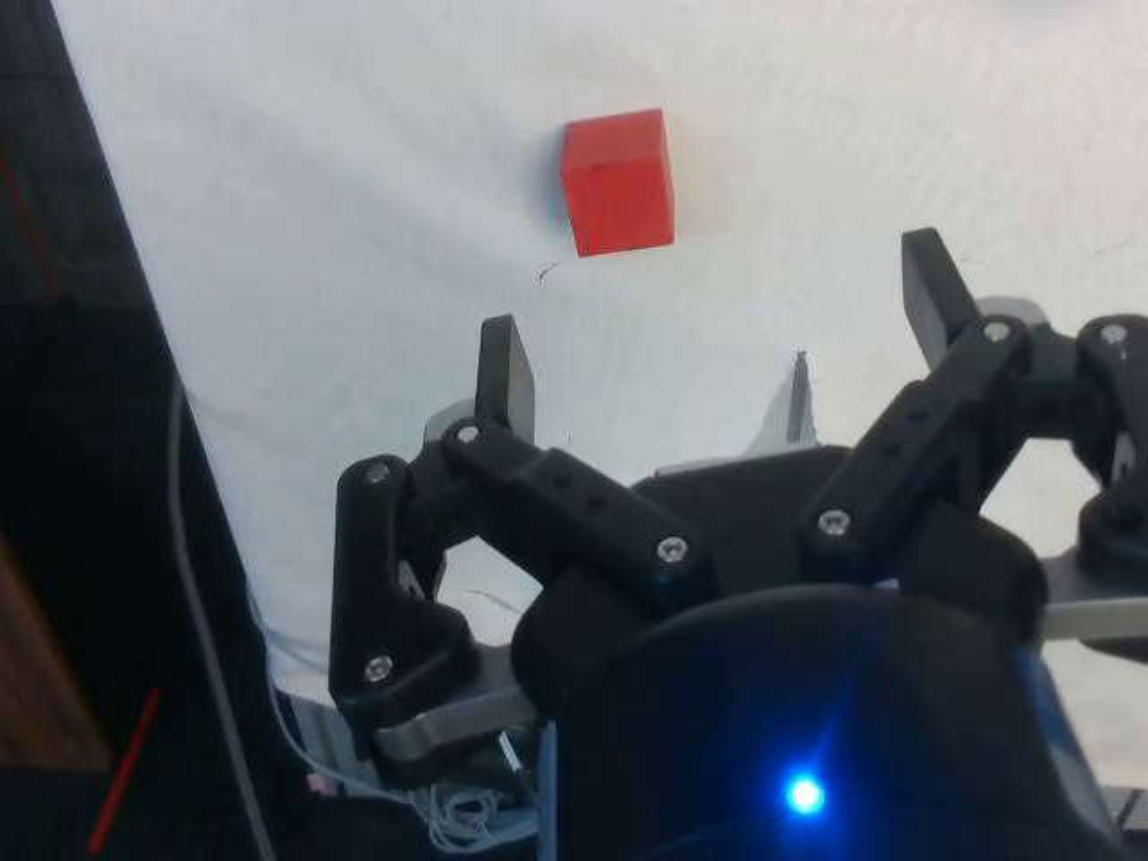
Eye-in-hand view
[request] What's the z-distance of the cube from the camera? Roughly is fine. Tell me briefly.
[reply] The range from the camera to the cube is 20 inches.
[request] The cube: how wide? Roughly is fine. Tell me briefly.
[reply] The width across the cube works out to 2 inches.
